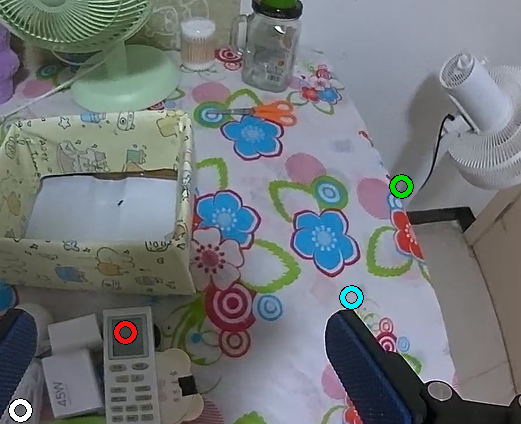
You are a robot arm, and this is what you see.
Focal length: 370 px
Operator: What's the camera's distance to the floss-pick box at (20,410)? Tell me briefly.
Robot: Maybe 246 mm.
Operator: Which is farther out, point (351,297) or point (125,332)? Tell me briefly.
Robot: My answer is point (351,297).
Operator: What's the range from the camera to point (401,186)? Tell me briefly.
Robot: Depth: 1113 mm.
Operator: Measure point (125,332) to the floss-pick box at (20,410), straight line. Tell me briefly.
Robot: They're about 134 mm apart.
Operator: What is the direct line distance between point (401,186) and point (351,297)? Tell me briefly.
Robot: roughly 843 mm
